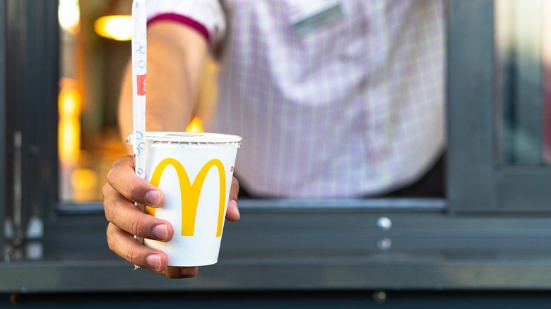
<question>Need to know how long the cup lid is before moving on. Answer in mm.</question>
<answer>89 mm</answer>
<question>At what distance from the camera does the cup @ (x=191, y=191) appear in mm?</question>
<answer>820 mm</answer>
<question>The cup @ (x=191, y=191), length end to end in mm?</question>
<answer>103 mm</answer>
<question>Not the pixel distance, the real one: how far is the cup lid @ (x=190, y=139) from the cup @ (x=191, y=191) in mm?</question>
<answer>44 mm</answer>
